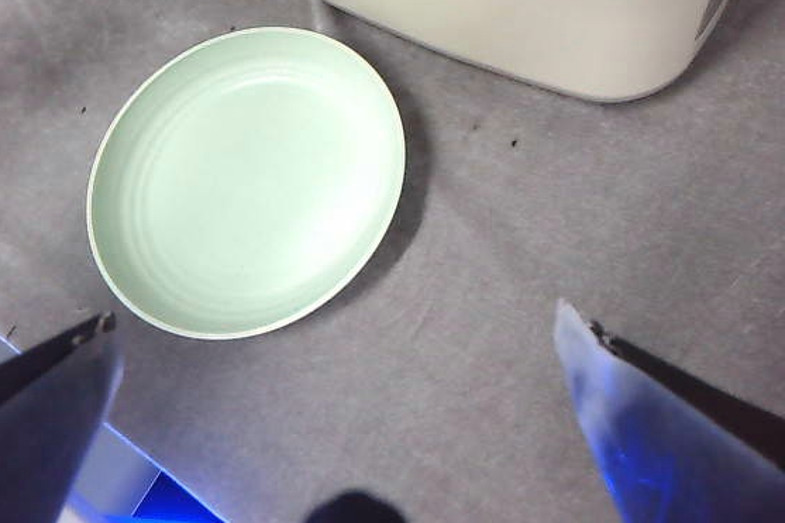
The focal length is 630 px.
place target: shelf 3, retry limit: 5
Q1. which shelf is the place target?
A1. The place target is shelf 3.

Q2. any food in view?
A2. No, none visible.

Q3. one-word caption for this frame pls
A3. Tableware

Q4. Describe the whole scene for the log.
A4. A round, pale green plate sits empty on a grey surface, with part of an off-white object at the top edge. Two gripper fingers with bluish, translucent-looking tips reach in from the lower left and lower right. Some bright blue shows at the lower left, past the edge of the grey surface.

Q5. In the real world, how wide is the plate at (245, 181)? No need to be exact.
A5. approx. 197 millimeters

